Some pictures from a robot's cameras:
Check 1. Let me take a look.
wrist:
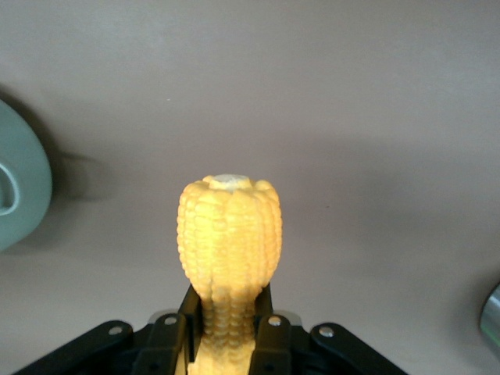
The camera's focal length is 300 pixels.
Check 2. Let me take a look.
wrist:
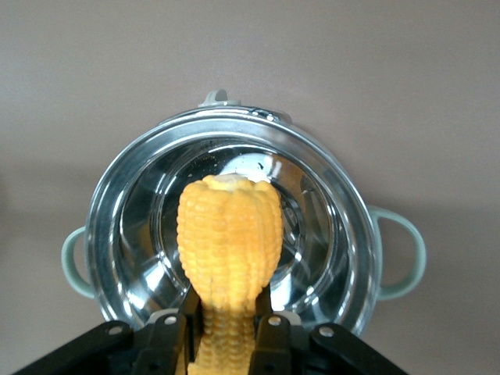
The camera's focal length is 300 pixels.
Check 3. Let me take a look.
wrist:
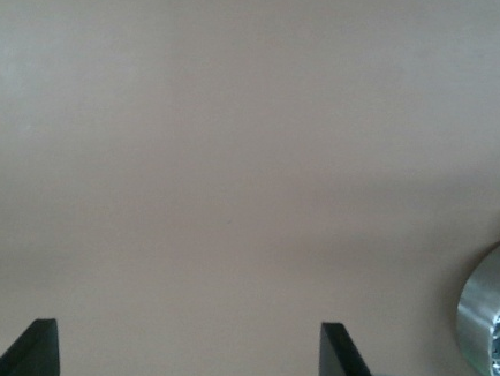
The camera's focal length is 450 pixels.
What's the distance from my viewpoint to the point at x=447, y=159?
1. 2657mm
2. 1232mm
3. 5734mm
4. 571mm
4. 571mm
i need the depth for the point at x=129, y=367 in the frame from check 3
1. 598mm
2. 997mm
1. 598mm
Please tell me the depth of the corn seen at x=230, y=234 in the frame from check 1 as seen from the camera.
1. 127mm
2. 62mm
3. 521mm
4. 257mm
1. 127mm
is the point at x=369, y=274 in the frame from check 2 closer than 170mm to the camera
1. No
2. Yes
1. No
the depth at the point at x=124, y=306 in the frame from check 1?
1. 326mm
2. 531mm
2. 531mm
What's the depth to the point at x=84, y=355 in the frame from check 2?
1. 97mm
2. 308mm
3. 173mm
1. 97mm
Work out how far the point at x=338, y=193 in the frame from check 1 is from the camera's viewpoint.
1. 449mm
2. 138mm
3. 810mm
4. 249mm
1. 449mm
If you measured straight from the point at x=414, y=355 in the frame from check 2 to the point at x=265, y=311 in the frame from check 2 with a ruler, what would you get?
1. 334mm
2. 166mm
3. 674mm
1. 334mm
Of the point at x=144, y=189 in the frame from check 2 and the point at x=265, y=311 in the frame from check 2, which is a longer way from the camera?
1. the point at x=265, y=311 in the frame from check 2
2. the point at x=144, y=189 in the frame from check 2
2. the point at x=144, y=189 in the frame from check 2
